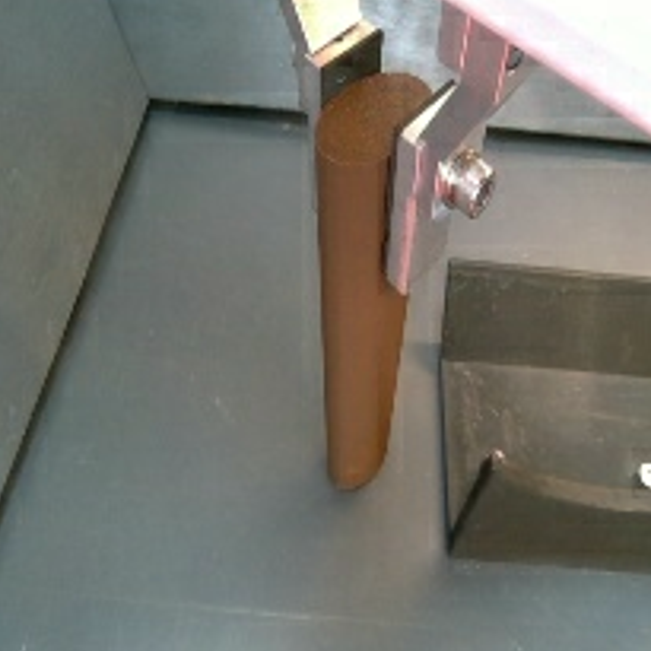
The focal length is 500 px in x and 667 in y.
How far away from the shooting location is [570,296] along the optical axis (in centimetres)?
25.4

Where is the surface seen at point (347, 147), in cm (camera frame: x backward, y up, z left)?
(-13.1, 3.5, -0.6)

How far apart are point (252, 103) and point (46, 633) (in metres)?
0.27

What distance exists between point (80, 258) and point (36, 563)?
13.0 centimetres

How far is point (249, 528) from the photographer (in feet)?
0.77

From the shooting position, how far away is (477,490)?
18.3 cm

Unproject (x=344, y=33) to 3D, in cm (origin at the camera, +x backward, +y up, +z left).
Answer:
(-13.5, 6.0, -0.5)

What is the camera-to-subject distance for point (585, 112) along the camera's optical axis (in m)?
0.34

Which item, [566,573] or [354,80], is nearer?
[354,80]

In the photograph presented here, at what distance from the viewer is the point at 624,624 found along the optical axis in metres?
0.21

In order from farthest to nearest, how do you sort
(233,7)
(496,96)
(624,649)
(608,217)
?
1. (233,7)
2. (608,217)
3. (624,649)
4. (496,96)

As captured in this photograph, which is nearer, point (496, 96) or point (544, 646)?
point (496, 96)

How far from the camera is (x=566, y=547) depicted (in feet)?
0.69

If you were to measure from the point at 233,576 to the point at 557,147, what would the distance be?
30.5cm

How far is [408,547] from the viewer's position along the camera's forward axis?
0.23m

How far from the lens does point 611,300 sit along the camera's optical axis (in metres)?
0.25

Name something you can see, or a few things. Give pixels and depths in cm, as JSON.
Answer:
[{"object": "tall slim brown oval peg", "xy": [357, 296], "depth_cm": 15.9}, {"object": "dark L-shaped fixture", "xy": [566, 417], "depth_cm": 25.0}]

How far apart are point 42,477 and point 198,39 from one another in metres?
0.24
